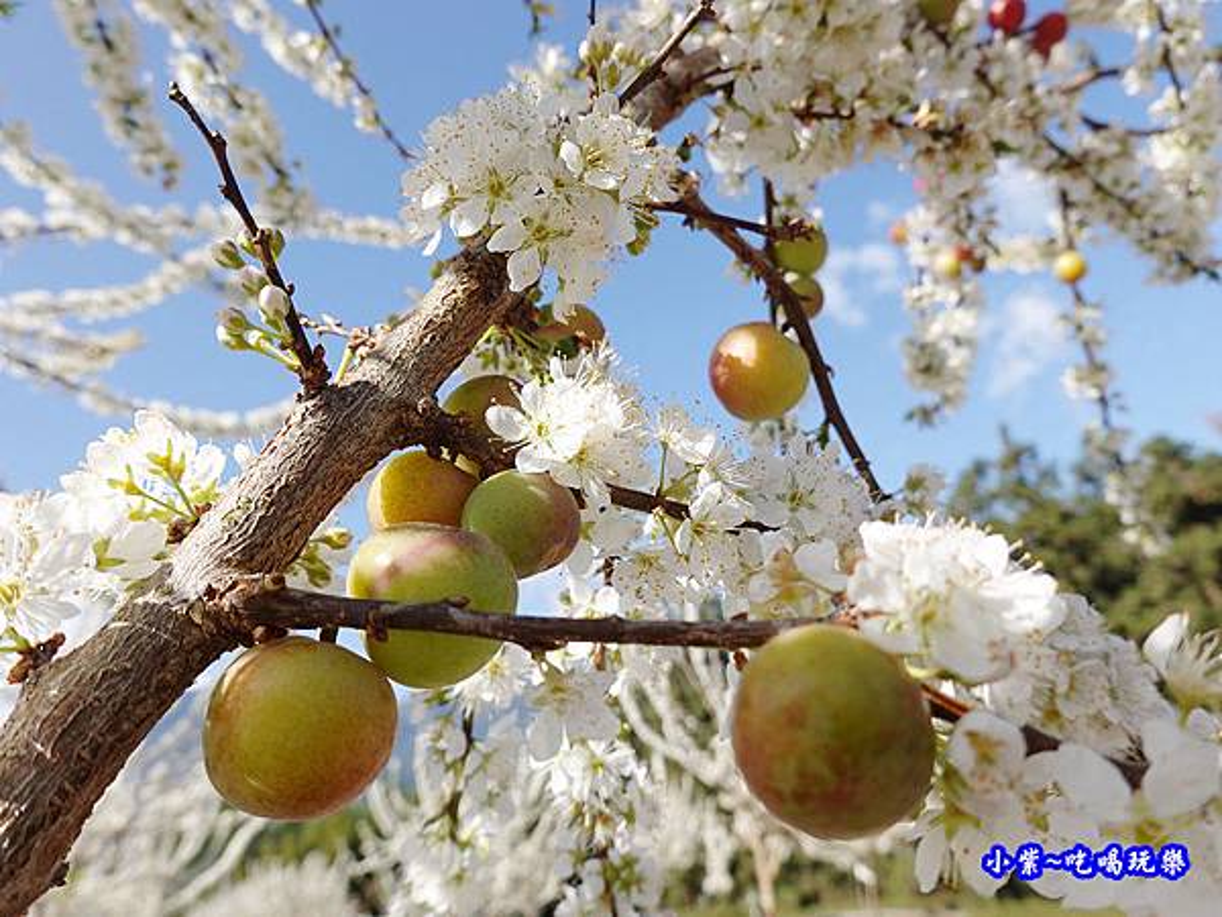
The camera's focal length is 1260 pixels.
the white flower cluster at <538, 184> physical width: 7.5 cm.
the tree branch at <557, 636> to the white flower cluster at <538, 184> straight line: 16.1 cm.
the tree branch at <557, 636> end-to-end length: 17.2 cm.
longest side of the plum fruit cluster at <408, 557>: 12.5 cm.
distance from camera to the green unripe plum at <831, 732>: 21.5 cm.
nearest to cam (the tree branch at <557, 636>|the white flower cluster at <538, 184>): The tree branch.
